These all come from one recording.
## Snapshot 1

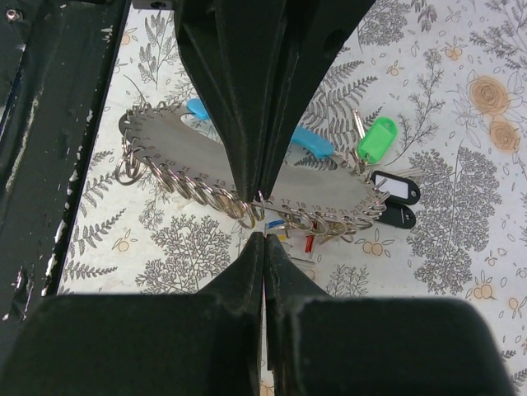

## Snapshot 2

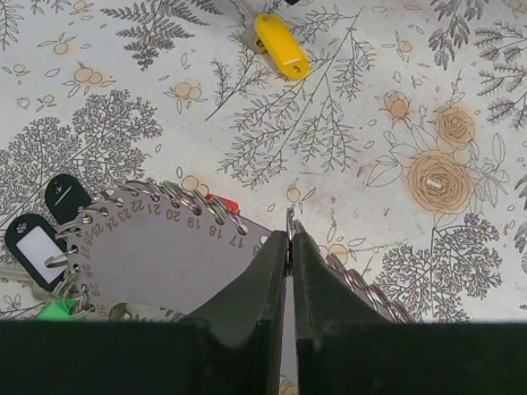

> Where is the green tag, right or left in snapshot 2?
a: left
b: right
a
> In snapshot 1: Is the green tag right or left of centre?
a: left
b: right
b
